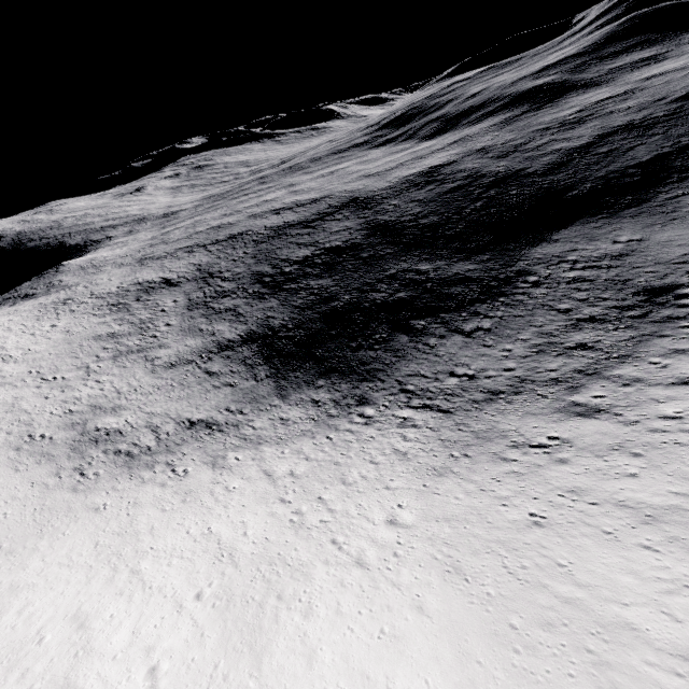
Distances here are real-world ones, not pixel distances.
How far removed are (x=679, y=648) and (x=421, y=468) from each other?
1386 cm

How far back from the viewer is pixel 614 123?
55.6 metres

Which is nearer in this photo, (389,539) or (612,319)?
(389,539)

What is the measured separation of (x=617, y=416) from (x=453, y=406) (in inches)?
415

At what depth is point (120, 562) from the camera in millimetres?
21672

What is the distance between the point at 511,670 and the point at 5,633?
24.2 metres

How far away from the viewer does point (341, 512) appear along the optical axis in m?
21.9

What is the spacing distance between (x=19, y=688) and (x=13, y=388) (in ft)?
122

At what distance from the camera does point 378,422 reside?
98.8 ft

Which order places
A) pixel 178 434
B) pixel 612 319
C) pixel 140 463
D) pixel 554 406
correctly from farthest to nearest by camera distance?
pixel 178 434 > pixel 140 463 > pixel 612 319 > pixel 554 406

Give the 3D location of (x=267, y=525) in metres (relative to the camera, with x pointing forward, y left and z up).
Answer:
(22.23, 4.97, -11.71)

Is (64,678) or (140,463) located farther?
(140,463)

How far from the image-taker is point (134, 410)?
3712cm

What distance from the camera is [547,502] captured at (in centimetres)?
1822

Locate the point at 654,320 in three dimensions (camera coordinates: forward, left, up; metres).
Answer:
(26.00, -23.36, 1.83)

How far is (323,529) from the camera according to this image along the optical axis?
20875 mm

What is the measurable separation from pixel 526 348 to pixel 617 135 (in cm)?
4605

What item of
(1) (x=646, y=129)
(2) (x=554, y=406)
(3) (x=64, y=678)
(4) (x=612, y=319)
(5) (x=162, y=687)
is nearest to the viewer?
(5) (x=162, y=687)

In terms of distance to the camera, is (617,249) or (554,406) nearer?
(554,406)

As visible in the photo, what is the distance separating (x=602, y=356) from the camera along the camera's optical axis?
1006 inches

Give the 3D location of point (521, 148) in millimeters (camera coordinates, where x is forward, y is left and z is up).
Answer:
(63812, -32804, 36393)

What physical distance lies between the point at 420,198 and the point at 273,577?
207 feet

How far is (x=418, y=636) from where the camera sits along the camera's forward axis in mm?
13703
